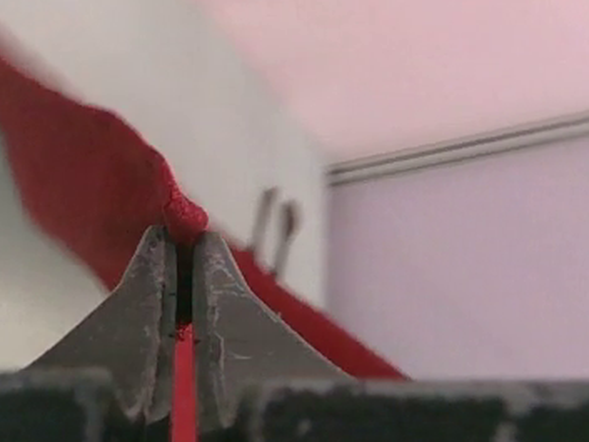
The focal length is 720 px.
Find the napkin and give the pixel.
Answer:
(45,147)

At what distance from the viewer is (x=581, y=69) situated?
0.977m

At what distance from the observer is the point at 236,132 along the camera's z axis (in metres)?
0.960

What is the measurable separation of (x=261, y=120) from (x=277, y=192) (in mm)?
107

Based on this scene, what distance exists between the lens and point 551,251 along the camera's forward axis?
1024 mm

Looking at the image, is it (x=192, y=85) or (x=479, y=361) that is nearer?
(x=192, y=85)

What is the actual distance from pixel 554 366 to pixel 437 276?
0.643 feet

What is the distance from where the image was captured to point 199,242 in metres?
0.134

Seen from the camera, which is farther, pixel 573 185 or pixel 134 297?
pixel 573 185

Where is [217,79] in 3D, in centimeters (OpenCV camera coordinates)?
(-10.4, -19.0, 94.1)

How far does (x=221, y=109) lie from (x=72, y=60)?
0.947 ft

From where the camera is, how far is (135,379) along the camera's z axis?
7.5 cm

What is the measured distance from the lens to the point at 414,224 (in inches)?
44.56

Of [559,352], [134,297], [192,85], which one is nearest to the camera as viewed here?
[134,297]

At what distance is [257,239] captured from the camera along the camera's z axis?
0.965 metres

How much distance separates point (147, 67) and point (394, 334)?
0.532 m

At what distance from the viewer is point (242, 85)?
99.5cm

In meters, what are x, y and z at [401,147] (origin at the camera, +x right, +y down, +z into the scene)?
(0.162, -0.117, 1.148)
